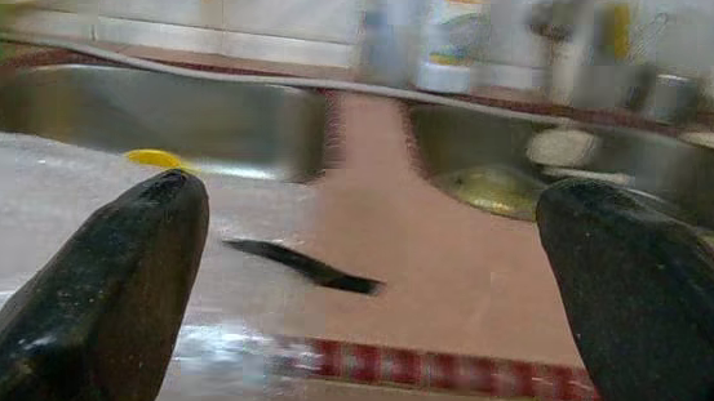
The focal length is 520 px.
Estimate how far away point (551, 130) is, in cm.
68.0
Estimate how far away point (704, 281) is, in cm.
6.4
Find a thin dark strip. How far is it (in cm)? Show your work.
Location: (300, 263)
Endpoints: (233, 238), (375, 293)
Apparent span = √((375 − 233)² + (293 − 238)²) = 152 px
True span ≈ 8.9 cm
Depth = focal length × true span ÷ apparent span = 520 × 8.9 ÷ 152 = 30.4 cm
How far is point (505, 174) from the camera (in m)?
0.700
